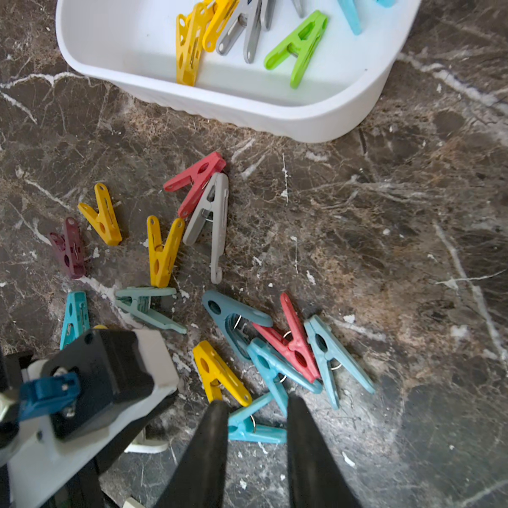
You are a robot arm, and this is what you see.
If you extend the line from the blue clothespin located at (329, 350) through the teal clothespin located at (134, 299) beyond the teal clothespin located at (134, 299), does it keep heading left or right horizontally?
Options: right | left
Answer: left
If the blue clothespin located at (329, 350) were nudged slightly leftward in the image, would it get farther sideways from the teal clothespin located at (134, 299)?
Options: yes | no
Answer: no
